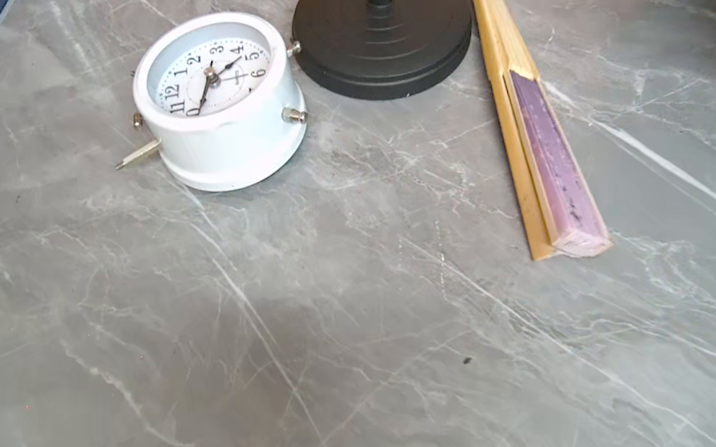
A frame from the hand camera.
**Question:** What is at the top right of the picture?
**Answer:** A folded fan

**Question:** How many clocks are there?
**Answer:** One

**Question:** What's the distance from my viewpoint to the folded fan at pixel (542,143) in m? Use a full sentence.
**Answer:** The folded fan at pixel (542,143) lies at roughly 0.25m from the camera.

**Question:** Can you tell if the white alarm clock at pixel (220,98) is more than 0.36m away from the camera?
**Answer:** No

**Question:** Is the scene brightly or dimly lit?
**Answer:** Brightly lit

**Question:** Please report the distance between the lens and the spot at pixel (381,29). Answer in m. Use a full sentence.
**Answer:** Looking through the camera, the spot at pixel (381,29) is about 0.30m away.

